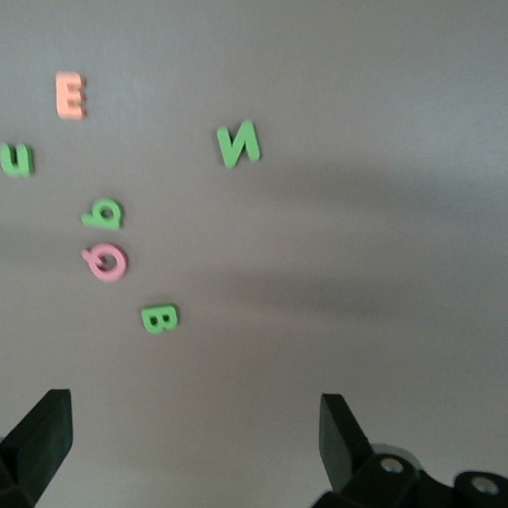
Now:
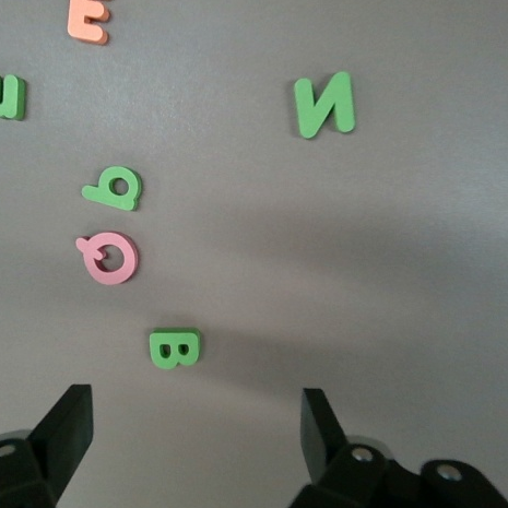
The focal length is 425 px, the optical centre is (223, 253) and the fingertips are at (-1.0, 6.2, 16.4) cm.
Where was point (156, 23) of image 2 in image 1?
[117, 100]
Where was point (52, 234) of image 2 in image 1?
[63, 250]
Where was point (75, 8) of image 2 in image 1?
[60, 95]
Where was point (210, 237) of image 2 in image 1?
[174, 240]
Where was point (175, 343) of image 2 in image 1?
[159, 315]
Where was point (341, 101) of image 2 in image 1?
[249, 139]
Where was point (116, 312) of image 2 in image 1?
[115, 299]
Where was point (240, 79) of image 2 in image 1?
[180, 131]
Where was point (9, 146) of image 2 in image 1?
[25, 194]
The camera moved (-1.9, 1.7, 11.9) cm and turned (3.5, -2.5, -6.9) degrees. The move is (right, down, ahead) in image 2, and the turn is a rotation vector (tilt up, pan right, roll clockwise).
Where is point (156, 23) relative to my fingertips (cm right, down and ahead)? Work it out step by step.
Same point in image 1: (117, 100)
Lens distortion: small
Corrected for the turn = (117, 100) rotated by (-3.5, 2.5, 6.9) degrees = (155, 120)
Parallax in y = 120 - 23 = 97 px
Pixels from centre = 120 - 253 = -133 px
Depth = (focal length * move down - pixels from centre * move ahead) / parallax = (425 * 1.7 - (-133) * 11.9) / 97 = (722.5 - (-1582.7)) / 97 = 2305.2 / 97 = 23.8 cm
Right of the camera: about -3.7 cm
Down from the camera: about -13.1 cm
Offset = (right, down, depth) - fingertips = (-3.7, -13.1, 23.8) - (-1.0, 6.2, 16.4) = (-2.7, -19.3, 7.4) cm
If I closed now, would that point be between the fingertips? no
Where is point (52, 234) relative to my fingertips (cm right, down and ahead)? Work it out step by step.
Same point in image 1: (63, 250)
Lens distortion: small
Corrected for the turn = (63, 250) rotated by (-3.5, 2.5, 6.9) degrees = (84, 258)
Parallax in x = 84 - 52 = 32 px
Pixels from centre = 84 - 223 = -139 px
Depth = (focal length * move right - pixels from centre * move ahead) / parallax = (425 * (-1.9) - (-139) * 11.9) / 32 = (-807.5 - (-1654.1)) / 32 = 846.6 / 32 = 26.5 cm
Right of the camera = (x - centre x) * depth / focal length = (52 - 223) * 26.5 / 425 = -10.7 cm
Down from the camera = (y - centre y) * depth / focal length = (234 - 253) * 26.5 / 425 = -1.2 cm
Offset = (right, down, depth) - fingertips = (-10.7, -1.2, 26.5) - (-1.0, 6.2, 16.4) = (-9.7, -7.4, 10.1) cm
If I closed now, would that point be between the fingertips? no
